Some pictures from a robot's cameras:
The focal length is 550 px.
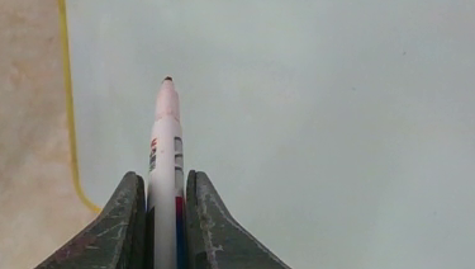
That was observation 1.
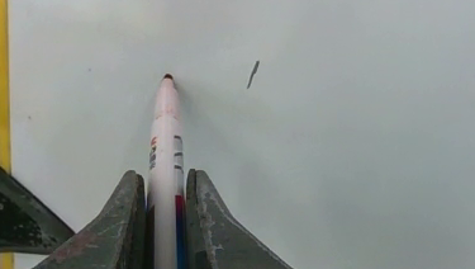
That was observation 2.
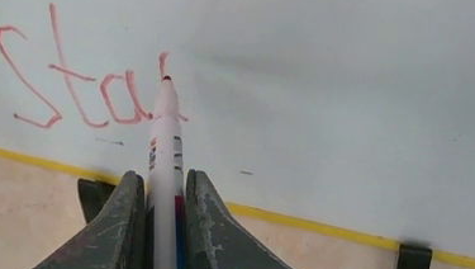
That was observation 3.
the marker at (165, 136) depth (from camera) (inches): 6.3
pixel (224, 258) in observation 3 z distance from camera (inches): 3.5
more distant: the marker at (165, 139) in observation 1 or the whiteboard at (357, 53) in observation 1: whiteboard
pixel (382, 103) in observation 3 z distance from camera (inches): 8.1
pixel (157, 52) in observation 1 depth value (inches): 15.3
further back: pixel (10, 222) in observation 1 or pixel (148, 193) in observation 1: pixel (10, 222) in observation 1
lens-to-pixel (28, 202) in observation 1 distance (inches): 21.1
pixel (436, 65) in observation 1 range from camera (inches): 12.2
